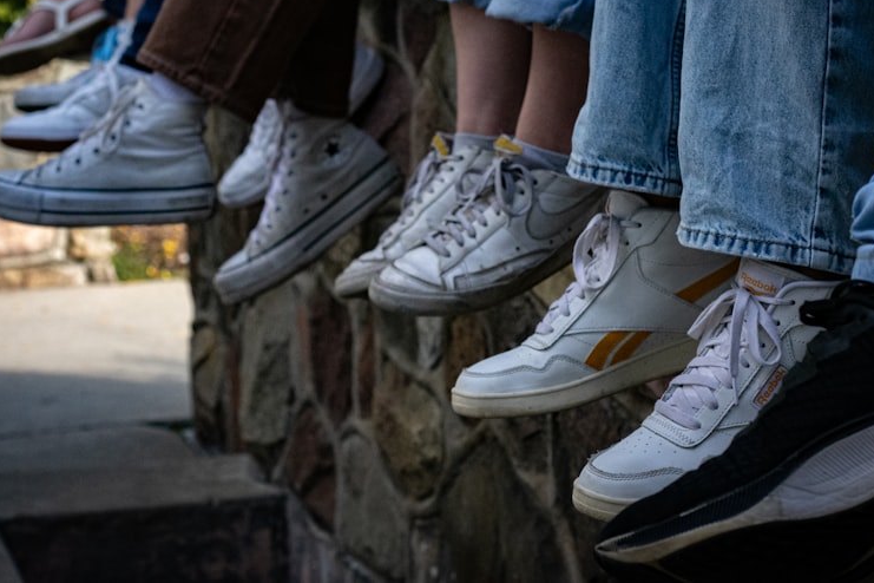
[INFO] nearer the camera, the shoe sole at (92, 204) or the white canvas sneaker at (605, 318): white canvas sneaker
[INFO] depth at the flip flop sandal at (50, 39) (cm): 299
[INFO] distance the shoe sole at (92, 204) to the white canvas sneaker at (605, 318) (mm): 850
